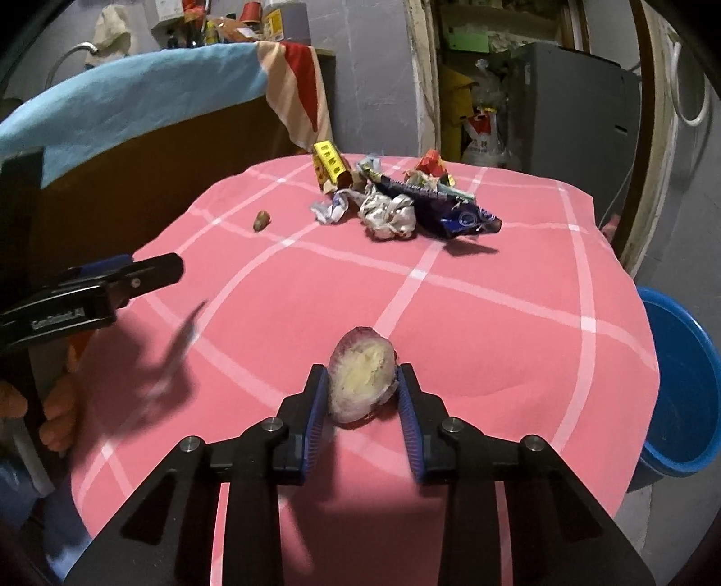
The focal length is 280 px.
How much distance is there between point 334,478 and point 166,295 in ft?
0.626

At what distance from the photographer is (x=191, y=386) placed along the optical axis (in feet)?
0.433

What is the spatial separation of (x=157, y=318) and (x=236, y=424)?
0.121 meters

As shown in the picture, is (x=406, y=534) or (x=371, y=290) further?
(x=371, y=290)

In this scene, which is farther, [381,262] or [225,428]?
[381,262]

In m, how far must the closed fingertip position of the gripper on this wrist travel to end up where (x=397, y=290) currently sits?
0.053

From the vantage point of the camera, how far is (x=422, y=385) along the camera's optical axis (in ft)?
0.373

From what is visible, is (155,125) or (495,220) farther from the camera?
(155,125)

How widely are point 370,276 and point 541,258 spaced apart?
0.118 meters

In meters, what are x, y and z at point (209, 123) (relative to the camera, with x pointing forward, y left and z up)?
(0.300, 0.216, 0.258)

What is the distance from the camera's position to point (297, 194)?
28.5 cm

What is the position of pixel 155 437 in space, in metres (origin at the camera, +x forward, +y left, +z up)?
(0.111, 0.113, -0.076)

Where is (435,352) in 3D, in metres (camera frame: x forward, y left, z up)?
(0.123, -0.036, -0.024)

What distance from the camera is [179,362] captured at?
0.472ft

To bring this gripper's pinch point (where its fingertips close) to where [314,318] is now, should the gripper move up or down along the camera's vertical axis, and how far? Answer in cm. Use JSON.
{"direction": "up", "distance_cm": 2.7}

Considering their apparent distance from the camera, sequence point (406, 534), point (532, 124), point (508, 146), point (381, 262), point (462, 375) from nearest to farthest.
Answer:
point (406, 534)
point (462, 375)
point (381, 262)
point (532, 124)
point (508, 146)

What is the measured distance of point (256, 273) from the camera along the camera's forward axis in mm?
182

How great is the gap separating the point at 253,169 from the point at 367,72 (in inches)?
19.39

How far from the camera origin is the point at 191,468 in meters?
0.055

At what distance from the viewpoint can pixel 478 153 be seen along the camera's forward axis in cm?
130.6

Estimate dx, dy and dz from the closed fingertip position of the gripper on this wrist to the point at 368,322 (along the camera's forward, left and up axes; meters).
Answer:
(0.011, -0.005, 0.025)

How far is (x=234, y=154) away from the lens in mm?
382

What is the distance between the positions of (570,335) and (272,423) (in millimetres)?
143

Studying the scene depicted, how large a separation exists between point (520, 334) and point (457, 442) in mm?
78

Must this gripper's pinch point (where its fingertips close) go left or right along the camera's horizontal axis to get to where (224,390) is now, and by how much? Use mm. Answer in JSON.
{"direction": "left", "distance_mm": 71}

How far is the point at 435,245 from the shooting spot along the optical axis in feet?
0.606

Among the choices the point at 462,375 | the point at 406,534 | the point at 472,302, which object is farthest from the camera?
the point at 472,302
